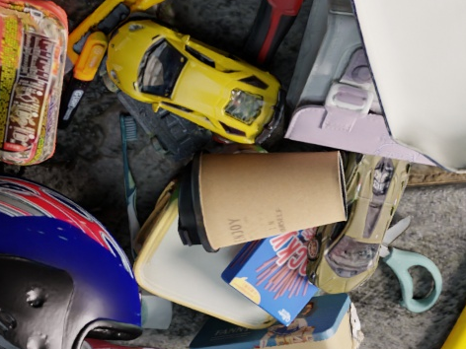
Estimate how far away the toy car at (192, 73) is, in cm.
75.2
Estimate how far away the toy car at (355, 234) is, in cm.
84.4
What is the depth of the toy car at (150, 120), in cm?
79.8
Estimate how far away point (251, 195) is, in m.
0.747
